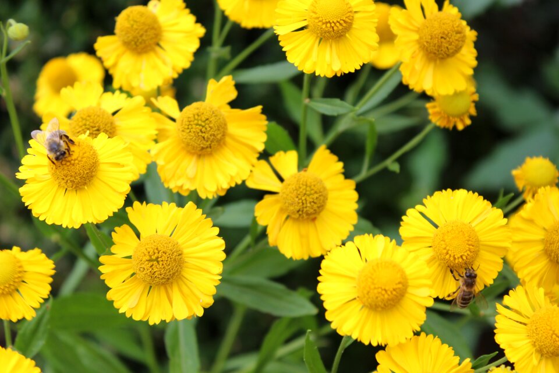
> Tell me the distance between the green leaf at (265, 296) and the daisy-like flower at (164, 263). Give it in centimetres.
Estimated: 6 cm.
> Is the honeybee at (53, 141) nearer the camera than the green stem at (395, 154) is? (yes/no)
Yes
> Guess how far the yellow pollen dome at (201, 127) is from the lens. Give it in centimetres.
Approximately 34 cm.
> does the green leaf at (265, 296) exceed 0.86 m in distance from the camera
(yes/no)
No
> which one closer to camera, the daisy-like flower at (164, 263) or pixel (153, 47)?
Going with the daisy-like flower at (164, 263).
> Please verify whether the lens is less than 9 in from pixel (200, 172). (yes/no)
No
